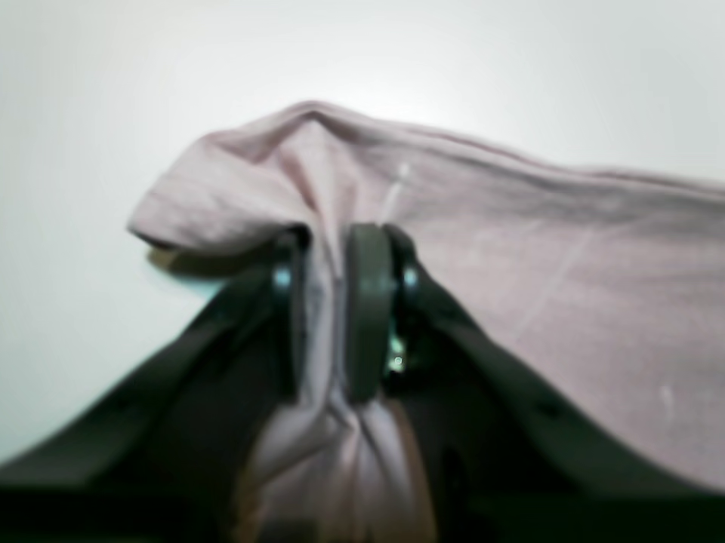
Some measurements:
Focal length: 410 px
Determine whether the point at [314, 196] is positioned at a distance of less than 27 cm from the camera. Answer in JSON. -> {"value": true}
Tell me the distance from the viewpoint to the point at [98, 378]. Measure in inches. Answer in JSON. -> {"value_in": 4.6}
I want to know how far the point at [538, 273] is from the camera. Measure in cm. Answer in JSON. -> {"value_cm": 11.9}
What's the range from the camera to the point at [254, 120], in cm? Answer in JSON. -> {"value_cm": 13.0}
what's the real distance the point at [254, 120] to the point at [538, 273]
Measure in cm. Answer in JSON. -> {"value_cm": 9.8}
